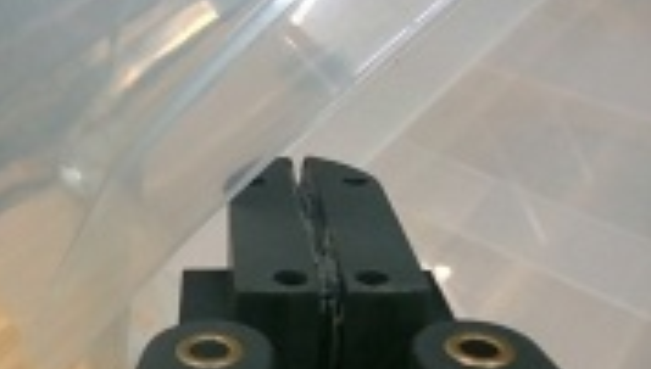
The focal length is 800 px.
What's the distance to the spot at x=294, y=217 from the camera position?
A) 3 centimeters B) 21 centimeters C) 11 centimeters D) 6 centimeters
C) 11 centimeters
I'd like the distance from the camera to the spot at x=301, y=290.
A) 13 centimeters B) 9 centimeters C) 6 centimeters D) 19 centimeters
B) 9 centimeters
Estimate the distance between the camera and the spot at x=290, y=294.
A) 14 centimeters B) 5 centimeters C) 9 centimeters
C) 9 centimeters
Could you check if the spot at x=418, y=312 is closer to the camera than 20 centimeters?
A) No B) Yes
B) Yes
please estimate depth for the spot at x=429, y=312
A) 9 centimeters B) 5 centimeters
A) 9 centimeters
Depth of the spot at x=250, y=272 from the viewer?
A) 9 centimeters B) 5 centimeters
A) 9 centimeters
